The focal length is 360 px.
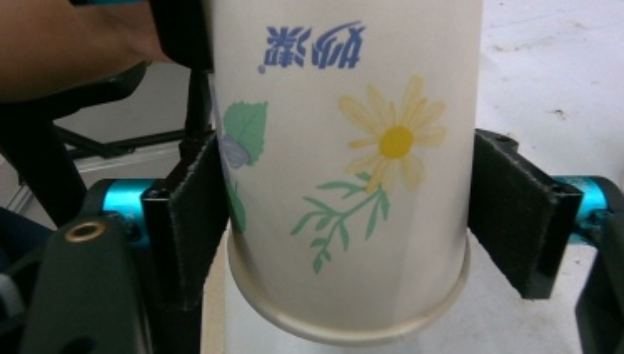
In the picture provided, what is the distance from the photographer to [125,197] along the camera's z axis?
80 millimetres

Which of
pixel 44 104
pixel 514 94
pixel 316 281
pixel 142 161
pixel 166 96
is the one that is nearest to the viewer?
pixel 316 281

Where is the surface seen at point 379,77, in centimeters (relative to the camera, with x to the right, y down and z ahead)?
(1.3, -1.8, 6.7)

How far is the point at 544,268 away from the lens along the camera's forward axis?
0.078 metres

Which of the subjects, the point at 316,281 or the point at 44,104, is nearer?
the point at 316,281

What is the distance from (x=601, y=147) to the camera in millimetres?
239

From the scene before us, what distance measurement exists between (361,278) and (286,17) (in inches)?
2.22

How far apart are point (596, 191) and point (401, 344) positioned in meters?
0.117

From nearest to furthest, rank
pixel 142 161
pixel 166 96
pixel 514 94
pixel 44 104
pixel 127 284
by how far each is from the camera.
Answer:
pixel 127 284 < pixel 514 94 < pixel 44 104 < pixel 142 161 < pixel 166 96

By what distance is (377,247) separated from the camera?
8.0 cm

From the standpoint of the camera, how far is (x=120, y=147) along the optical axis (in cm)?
152.1

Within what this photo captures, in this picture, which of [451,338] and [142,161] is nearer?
[451,338]

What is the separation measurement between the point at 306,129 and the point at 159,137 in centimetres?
162.7

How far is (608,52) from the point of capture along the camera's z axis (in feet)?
1.074

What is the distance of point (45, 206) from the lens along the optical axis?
1.435ft

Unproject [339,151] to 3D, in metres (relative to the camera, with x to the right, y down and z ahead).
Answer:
(0.005, -0.005, 0.072)

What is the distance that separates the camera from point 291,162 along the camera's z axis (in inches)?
2.96

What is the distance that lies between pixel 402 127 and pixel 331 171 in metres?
0.017

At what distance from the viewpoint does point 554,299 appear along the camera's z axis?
6.70 inches

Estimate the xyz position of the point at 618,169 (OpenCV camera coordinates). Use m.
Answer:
(0.191, -0.005, 0.223)

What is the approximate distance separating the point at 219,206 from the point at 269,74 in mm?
40

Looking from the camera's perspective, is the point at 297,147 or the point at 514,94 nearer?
the point at 297,147

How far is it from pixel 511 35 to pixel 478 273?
0.307 metres
